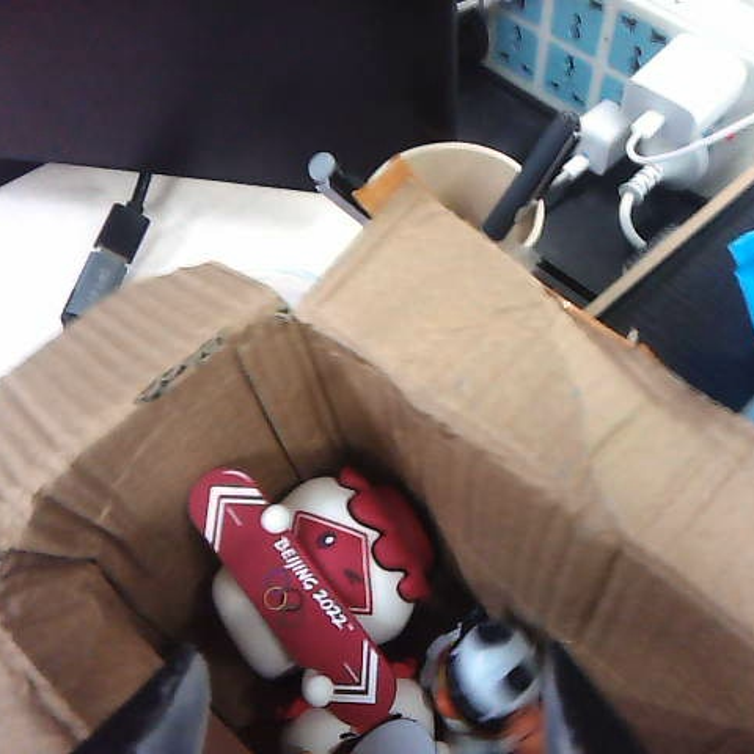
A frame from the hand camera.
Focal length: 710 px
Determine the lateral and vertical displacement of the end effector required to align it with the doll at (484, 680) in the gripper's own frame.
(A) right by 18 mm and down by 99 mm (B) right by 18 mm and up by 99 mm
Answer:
(A) right by 18 mm and down by 99 mm
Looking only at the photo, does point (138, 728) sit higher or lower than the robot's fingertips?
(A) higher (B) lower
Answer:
(B) lower
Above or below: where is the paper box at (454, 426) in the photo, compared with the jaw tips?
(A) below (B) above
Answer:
(B) above
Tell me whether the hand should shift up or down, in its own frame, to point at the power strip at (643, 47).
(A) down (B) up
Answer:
(B) up
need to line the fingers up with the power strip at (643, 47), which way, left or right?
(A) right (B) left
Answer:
(A) right
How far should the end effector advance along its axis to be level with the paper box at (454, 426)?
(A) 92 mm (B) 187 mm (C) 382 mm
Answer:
(A) 92 mm
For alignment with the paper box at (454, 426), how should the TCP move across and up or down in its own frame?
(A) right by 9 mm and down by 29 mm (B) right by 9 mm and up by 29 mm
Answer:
(A) right by 9 mm and down by 29 mm
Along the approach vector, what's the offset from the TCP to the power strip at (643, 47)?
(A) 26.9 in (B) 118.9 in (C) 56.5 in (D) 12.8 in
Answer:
(D) 12.8 in
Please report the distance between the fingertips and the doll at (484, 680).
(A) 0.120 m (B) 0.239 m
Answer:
(A) 0.120 m
